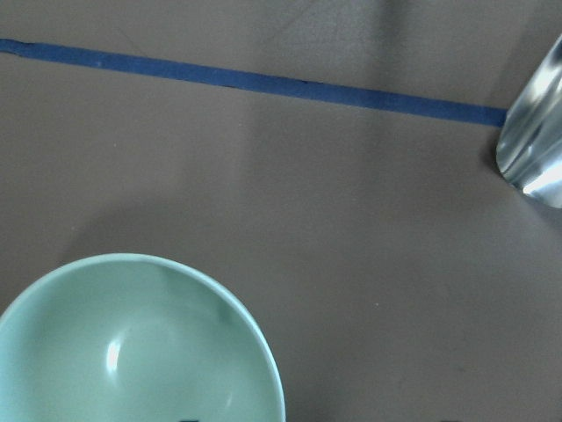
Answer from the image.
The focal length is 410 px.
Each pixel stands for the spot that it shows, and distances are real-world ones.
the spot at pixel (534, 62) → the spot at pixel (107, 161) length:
241 millimetres
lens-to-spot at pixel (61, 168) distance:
232 millimetres
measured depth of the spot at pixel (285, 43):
225 millimetres
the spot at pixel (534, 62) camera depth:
218 millimetres
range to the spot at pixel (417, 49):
221 millimetres
